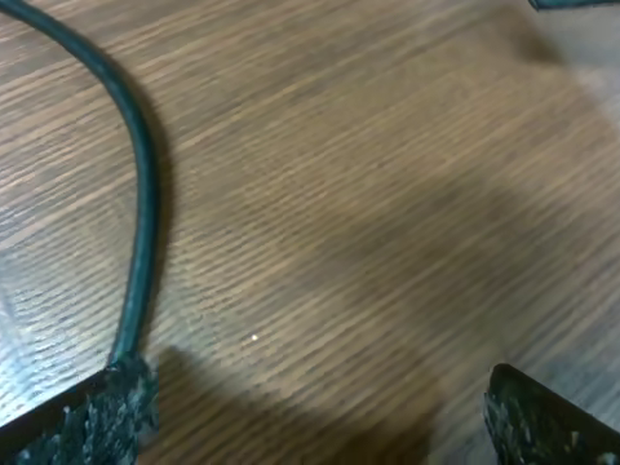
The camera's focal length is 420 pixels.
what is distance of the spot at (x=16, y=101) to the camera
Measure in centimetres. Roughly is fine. It's roughly 12 cm from the lens.
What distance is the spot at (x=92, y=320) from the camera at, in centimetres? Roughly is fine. Around 10 cm.
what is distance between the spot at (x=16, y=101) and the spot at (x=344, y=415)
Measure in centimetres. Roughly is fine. It's about 13 cm.
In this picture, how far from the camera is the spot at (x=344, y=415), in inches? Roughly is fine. It's about 4 in away.
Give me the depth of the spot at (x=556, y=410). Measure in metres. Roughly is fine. I'd say 0.07 m.
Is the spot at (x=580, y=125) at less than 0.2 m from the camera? Yep
